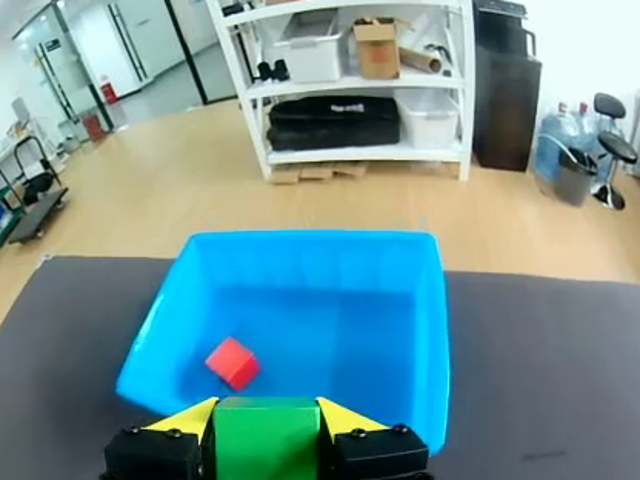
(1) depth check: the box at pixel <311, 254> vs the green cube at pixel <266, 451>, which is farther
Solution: the box
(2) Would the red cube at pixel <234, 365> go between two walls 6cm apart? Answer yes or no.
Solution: yes
